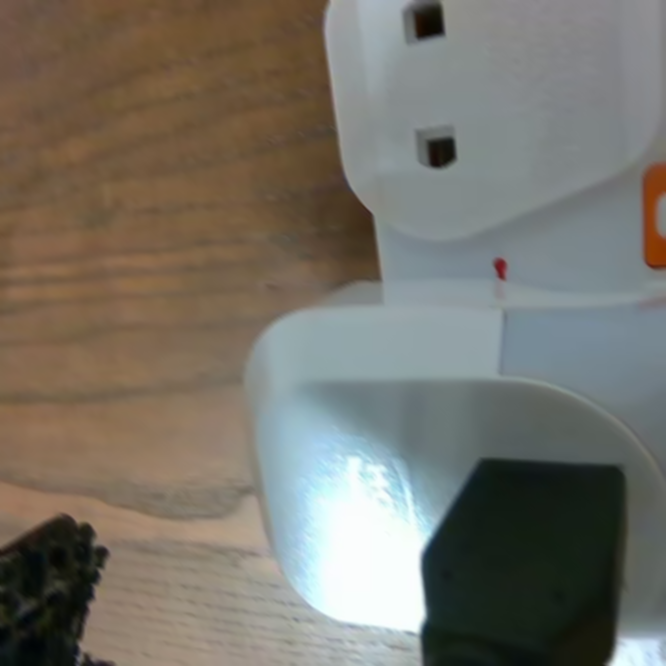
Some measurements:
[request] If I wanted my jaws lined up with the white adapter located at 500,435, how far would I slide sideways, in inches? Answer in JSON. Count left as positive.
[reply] {"left_in": -0.6}
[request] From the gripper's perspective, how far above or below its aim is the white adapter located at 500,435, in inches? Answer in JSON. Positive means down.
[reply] {"down_in": -1.2}
